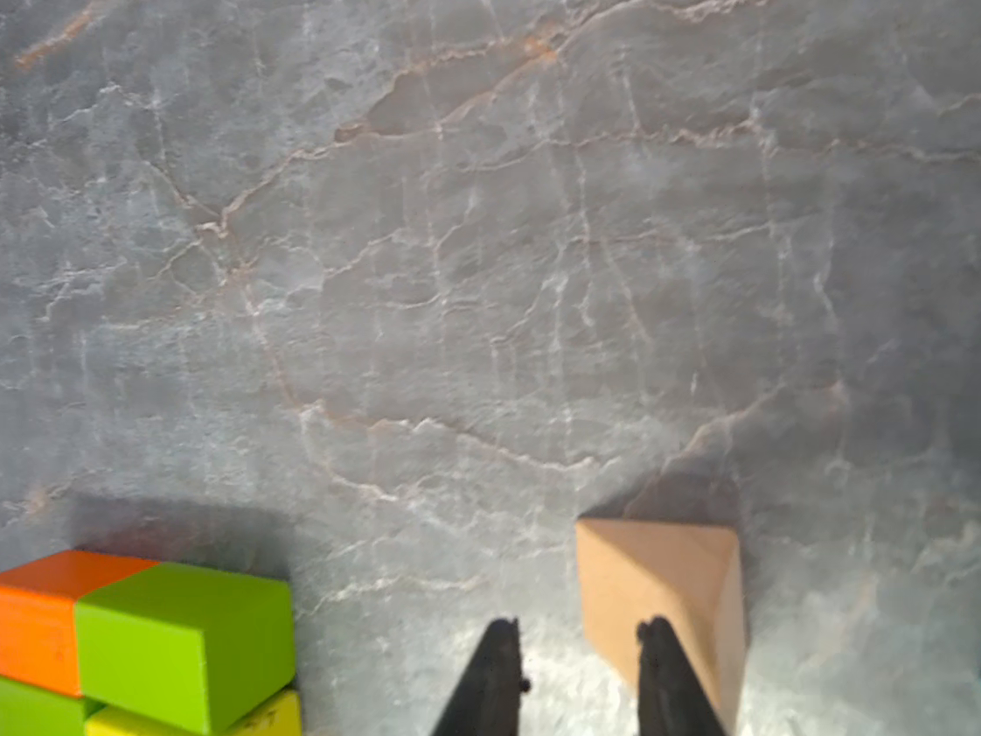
For the fingertips to be even with the orange corner brick at column 22, row 602, the arm must advance 2.9 inches.
Depth-wise, along the approach, the tan triangular wooden prism lies in front of the fingers by 1.1 inches.
In the left-right direction, the orange corner brick at column 22, row 602 is displaced from the claw by 7.3 inches to the left.
Measured left/right from the fingertips, the tan triangular wooden prism sits 0.7 inches to the right.
